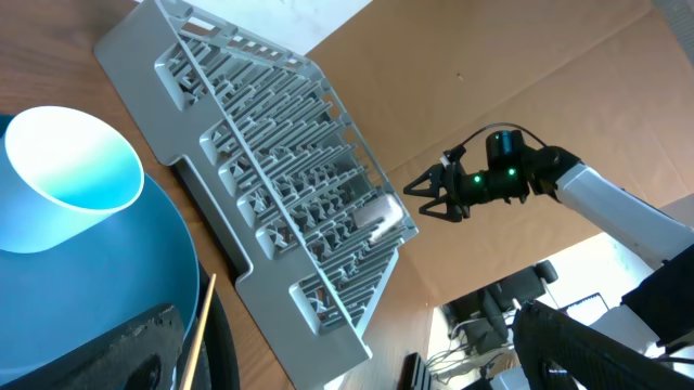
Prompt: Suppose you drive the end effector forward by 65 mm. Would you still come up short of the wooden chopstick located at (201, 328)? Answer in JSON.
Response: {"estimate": true}

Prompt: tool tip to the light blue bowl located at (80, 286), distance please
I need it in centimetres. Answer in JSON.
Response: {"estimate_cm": 26.1}

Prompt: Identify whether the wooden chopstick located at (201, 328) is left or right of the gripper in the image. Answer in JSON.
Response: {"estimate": "left"}

